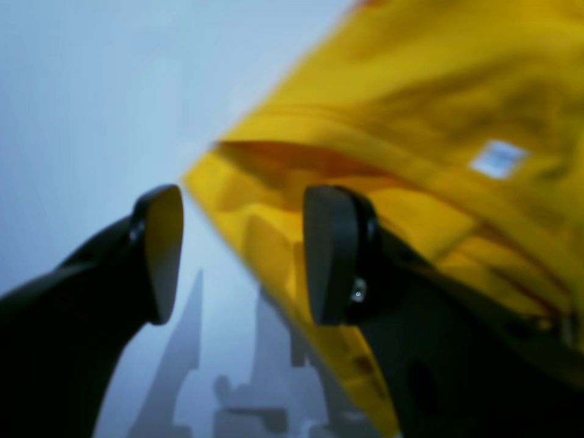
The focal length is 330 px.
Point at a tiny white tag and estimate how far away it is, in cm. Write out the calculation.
Location: (502, 156)
Edge pixels: (484, 148), (512, 170)
Size in pixels = √((512 - 484)² + (170 - 148)²) = 36 px
Physical size ≈ 1.4 cm
Depth = focal length × physical size / size in pixels = 330 × 1.4 / 36 = 12.8 cm
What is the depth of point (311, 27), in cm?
18.3
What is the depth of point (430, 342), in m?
0.067
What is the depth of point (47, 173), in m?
0.205
